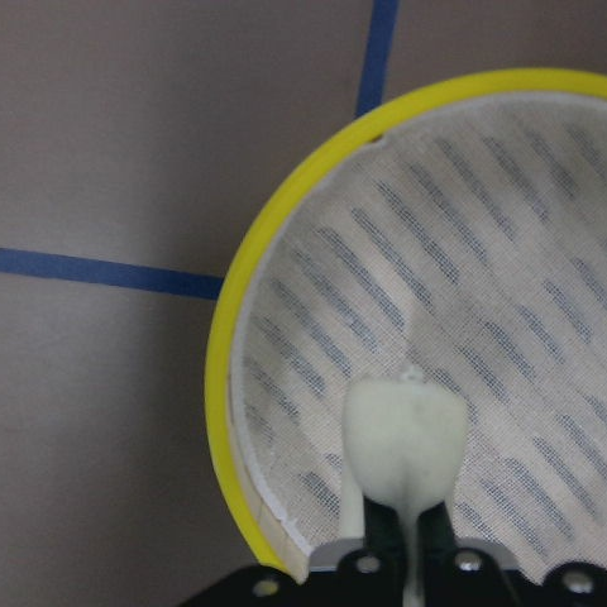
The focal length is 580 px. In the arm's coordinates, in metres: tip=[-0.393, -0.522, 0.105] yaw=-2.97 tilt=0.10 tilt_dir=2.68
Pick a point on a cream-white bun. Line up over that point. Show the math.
Cream-white bun: pixel (405, 429)
Going straight down, the gripper lands at: (365, 397)
Offset right in the picture ≈ 0.000 m
Offset up in the picture ≈ 0.027 m, after correcting for the viewing angle (in raw pixels, the point is below the landing spot)
Picture right, in the arm's axes = (cos(yaw), sin(yaw)) = (cos(-2.97), sin(-2.97)) = (-0.985, -0.171)
Picture up, in the arm's axes = (-sin(yaw), cos(yaw)) = (0.171, -0.985)
Move = offset right × picture right + offset up × picture up = 0.000 × (-0.985, -0.171) + 0.027 × (0.171, -0.985) = (0.005, -0.027) m
New position = tip + move = (-0.393, -0.522) + (0.005, -0.027) = (-0.388, -0.549) m
Distance to move = √(0.005² + (-0.027)²) = 0.027 m
Lined up before the move (within 0.02 m)? 0.027 ≥ 0.02, so no
